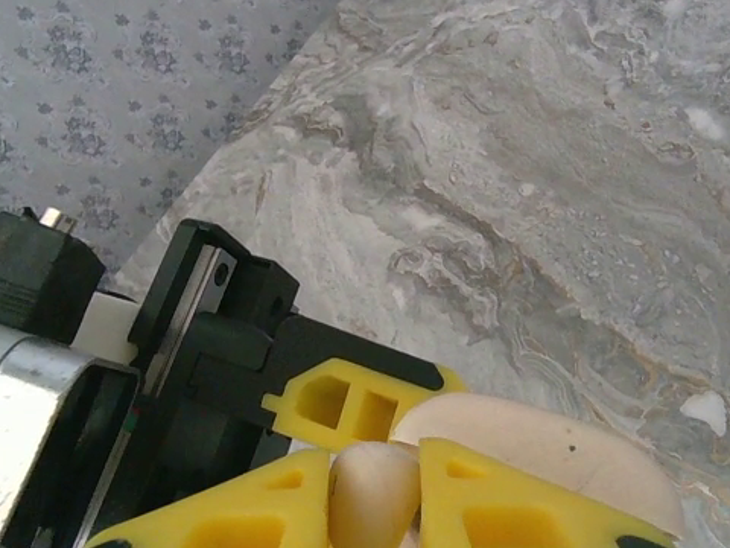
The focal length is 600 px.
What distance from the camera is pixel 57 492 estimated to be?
9.6 centimetres

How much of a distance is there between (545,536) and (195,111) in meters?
0.671

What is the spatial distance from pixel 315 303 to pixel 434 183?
0.130m

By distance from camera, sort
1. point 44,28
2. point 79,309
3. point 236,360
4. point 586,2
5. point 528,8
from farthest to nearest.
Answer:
point 44,28
point 528,8
point 586,2
point 236,360
point 79,309

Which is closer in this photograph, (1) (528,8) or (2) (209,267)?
(2) (209,267)

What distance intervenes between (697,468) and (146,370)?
26.2 centimetres

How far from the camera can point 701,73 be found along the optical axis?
1.238 feet

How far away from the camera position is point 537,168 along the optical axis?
0.411 meters

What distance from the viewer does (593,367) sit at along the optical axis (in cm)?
33.0

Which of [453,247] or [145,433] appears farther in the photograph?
[453,247]

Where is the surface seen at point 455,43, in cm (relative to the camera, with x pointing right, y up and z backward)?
(8.1, 20.5, -51.9)

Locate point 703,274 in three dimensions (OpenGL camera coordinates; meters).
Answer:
(0.185, 0.000, -0.321)

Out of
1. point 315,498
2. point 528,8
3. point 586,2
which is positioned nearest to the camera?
point 315,498

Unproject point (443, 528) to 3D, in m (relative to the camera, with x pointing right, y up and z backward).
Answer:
(0.009, -0.028, -0.067)

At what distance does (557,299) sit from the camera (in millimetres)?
359

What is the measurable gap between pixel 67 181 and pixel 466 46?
0.428 meters

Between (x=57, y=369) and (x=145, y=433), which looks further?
(x=145, y=433)

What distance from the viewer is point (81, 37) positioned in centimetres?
56.8

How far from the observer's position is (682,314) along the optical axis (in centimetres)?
31.8

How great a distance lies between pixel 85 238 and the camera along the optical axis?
657 millimetres

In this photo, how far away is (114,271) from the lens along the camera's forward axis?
0.693 meters

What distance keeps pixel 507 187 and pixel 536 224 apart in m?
0.040

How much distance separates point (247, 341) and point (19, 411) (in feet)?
0.204
